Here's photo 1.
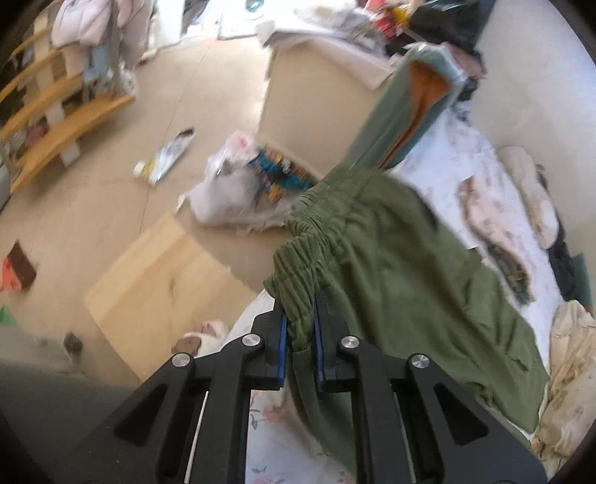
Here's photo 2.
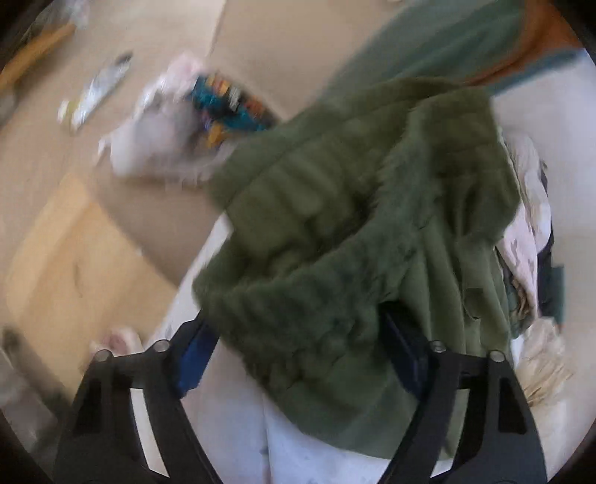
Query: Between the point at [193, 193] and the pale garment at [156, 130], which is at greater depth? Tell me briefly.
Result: I think the point at [193, 193].
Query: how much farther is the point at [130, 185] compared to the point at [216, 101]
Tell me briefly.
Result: Roughly 2.6 inches.
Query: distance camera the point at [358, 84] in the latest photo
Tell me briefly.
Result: 5.3 inches, roughly.
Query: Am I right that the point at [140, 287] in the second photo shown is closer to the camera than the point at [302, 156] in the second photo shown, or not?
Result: no
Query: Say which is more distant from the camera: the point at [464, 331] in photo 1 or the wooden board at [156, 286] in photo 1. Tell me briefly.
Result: It would be the wooden board at [156, 286] in photo 1.
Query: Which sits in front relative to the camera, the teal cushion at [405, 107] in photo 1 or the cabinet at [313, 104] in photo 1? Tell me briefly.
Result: The teal cushion is closer to the camera.
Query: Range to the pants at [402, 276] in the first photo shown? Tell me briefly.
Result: 10.0 inches from the camera.
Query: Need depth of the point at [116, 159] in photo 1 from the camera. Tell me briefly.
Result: Looks like 27.5 inches.
